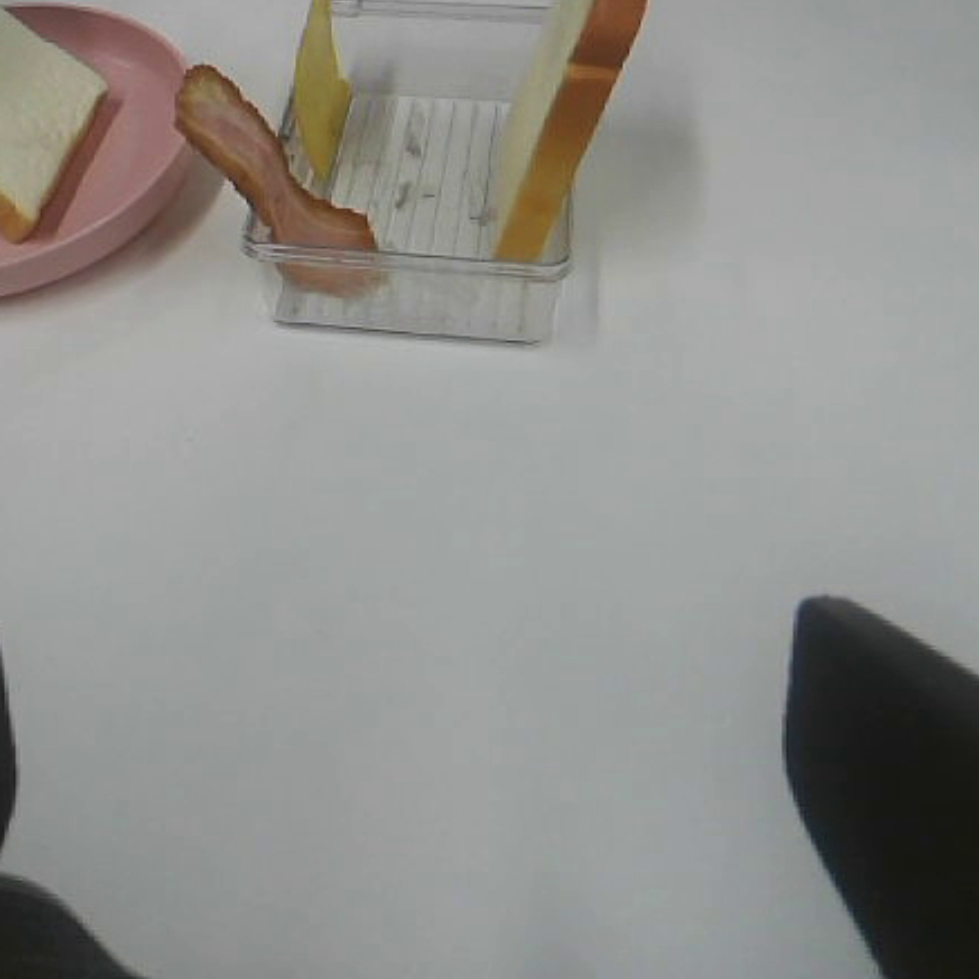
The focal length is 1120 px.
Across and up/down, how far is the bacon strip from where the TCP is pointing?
Left: 0.056 m / up: 0.018 m.
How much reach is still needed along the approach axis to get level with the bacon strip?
Roughly 0.348 m.
